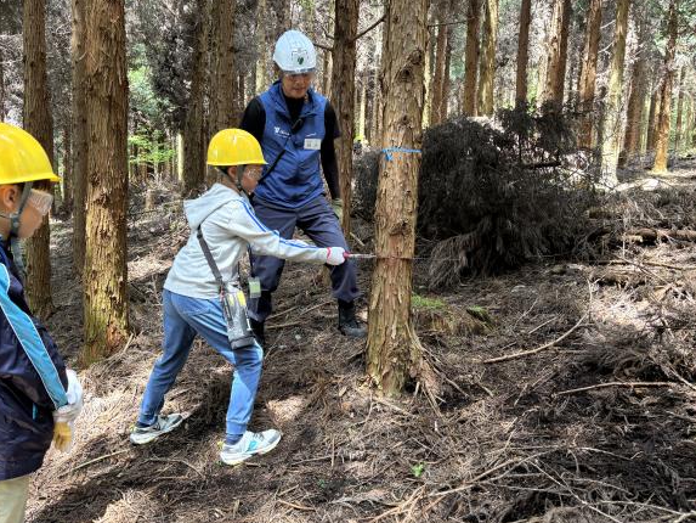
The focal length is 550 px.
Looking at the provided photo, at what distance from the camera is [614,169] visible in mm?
12007

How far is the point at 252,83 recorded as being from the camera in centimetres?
2684

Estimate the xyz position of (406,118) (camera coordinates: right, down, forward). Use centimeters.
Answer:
(37, -90, 346)

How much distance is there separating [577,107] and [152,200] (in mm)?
12260

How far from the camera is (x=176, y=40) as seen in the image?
18.0m

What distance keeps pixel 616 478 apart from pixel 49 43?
1782 centimetres

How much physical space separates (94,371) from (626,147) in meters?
24.0

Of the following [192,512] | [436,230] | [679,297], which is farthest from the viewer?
[436,230]

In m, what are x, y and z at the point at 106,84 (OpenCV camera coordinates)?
(-2.15, -1.57, 4.90)

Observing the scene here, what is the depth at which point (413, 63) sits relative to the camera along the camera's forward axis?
3.40m

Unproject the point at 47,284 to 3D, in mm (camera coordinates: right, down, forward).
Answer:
(-4390, 327, 8124)

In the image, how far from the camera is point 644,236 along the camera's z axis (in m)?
6.02

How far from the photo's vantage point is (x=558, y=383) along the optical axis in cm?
372

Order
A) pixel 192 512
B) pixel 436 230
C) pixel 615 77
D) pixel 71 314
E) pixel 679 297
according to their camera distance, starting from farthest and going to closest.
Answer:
pixel 615 77 > pixel 71 314 > pixel 436 230 > pixel 679 297 > pixel 192 512

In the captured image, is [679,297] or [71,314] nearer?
[679,297]

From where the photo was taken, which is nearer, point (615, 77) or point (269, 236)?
point (269, 236)

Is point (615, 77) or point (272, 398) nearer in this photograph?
point (272, 398)

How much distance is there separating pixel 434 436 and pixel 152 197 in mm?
14000

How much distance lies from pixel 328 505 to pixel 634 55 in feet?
77.7

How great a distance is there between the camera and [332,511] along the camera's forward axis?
2.81m

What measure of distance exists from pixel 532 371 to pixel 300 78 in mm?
2747

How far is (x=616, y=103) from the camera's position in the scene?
12709 millimetres

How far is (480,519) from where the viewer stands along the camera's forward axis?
2.60m
